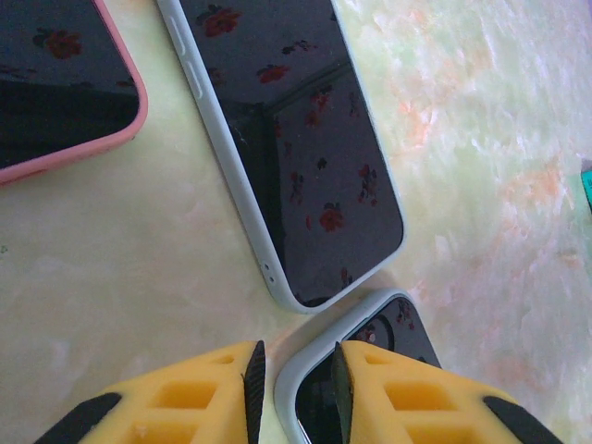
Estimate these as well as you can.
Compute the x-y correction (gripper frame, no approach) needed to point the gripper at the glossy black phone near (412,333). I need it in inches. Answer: 1.8 in right; 1.7 in down
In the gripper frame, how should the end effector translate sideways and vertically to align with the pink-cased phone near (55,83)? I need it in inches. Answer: 2.3 in left; 2.3 in up
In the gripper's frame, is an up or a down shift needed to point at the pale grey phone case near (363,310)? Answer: down
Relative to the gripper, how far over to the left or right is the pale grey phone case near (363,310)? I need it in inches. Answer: 1.0 in right
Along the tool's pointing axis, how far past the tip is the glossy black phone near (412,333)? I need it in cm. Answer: 4.3 cm
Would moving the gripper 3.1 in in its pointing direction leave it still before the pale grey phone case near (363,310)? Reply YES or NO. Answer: NO
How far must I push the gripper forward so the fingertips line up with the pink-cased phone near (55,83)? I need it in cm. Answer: 2.2 cm
